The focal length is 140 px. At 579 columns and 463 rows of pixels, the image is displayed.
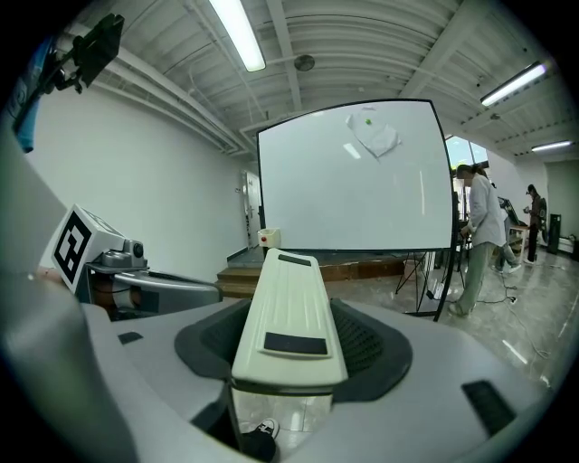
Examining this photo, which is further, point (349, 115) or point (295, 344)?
point (349, 115)

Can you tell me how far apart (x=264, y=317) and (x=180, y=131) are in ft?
8.714

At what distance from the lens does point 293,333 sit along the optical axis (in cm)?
7.1

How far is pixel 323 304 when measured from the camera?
9.6 cm

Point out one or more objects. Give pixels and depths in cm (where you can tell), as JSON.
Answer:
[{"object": "person", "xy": [475, 236]}, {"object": "whiteboard", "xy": [353, 182], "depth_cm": 70.1}, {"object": "eraser", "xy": [368, 122], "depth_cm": 60.1}]

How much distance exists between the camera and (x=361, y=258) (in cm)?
203.4

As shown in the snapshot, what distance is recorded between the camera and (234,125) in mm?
2049

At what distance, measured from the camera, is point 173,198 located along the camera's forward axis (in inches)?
60.02

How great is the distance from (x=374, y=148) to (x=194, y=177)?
2.420 metres

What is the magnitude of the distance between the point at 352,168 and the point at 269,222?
0.639 meters

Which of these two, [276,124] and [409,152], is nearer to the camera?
[409,152]

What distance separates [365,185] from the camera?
675 mm

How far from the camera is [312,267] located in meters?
0.124

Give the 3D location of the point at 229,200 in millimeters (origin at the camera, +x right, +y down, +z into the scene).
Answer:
(-1344, -669, 2805)

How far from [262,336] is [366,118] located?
995mm

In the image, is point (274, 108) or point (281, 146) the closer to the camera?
point (281, 146)

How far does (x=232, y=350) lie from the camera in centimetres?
7.3

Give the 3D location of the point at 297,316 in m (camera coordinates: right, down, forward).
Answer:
(0.004, 0.057, 0.083)
